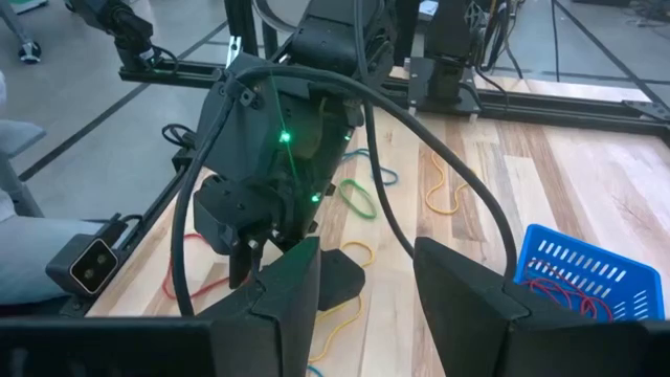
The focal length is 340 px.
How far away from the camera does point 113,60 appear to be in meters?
2.70

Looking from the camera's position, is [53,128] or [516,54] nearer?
[53,128]

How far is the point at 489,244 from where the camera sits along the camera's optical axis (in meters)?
0.40

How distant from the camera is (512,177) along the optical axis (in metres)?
0.49

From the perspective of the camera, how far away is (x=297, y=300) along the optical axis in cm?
7.2

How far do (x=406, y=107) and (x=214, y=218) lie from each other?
1.527ft

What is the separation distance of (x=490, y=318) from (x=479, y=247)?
366 mm

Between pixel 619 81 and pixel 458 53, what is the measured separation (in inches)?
112.11

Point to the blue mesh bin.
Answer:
(581, 274)

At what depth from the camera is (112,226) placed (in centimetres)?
36.7

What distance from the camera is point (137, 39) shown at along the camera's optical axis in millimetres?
638

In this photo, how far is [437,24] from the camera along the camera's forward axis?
0.52 meters

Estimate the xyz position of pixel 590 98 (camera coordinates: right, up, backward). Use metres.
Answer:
(0.484, 0.174, -0.640)

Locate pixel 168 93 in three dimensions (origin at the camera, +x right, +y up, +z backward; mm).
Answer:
(-1158, 667, -2330)

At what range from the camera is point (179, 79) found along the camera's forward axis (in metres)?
0.68

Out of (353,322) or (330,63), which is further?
(353,322)

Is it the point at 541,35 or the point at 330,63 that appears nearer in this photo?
the point at 330,63

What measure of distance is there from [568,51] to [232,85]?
3.59 meters
